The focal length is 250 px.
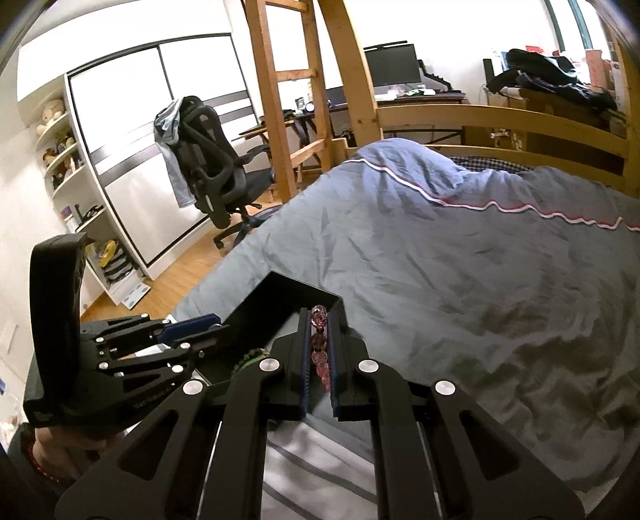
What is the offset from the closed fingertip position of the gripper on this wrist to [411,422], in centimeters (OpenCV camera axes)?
(2.5, 1.0, -7.3)

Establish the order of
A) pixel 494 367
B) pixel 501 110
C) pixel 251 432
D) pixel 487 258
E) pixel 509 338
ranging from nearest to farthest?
pixel 251 432 < pixel 494 367 < pixel 509 338 < pixel 487 258 < pixel 501 110

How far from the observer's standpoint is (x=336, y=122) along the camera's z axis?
1.896m

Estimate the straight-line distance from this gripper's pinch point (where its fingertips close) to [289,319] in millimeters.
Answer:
250

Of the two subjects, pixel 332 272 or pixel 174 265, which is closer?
pixel 332 272

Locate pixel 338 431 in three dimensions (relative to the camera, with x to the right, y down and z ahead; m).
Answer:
(0.020, 0.186, 0.223)

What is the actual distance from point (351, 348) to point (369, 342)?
0.229 meters

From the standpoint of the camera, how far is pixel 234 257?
1.511 feet

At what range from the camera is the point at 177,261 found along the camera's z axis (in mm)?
1964

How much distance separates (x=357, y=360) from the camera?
8.9 cm

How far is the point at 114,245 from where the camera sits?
1578 mm

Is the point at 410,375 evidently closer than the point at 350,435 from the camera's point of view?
No

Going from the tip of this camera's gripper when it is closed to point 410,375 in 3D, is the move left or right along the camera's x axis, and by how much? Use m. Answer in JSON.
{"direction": "right", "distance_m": 0.104}

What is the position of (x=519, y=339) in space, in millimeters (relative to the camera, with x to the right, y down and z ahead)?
(259, 102, 233)

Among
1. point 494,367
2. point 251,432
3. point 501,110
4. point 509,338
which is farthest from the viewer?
point 501,110

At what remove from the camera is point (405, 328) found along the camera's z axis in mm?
298

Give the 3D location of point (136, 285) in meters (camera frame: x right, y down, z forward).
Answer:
(-1.681, 0.231, 1.800)

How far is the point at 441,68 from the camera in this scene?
1417 millimetres

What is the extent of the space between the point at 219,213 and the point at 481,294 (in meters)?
1.547

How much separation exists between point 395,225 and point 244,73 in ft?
9.494

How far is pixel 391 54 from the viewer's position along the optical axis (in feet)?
4.436

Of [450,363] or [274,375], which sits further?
[450,363]

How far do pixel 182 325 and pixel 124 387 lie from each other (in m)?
0.079

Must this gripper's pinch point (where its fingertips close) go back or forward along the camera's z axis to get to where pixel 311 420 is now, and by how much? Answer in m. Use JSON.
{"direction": "forward", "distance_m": 0.110}

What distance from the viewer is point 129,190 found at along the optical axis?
1.535 m

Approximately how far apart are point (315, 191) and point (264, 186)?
124.4cm

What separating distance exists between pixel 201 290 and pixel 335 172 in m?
0.393
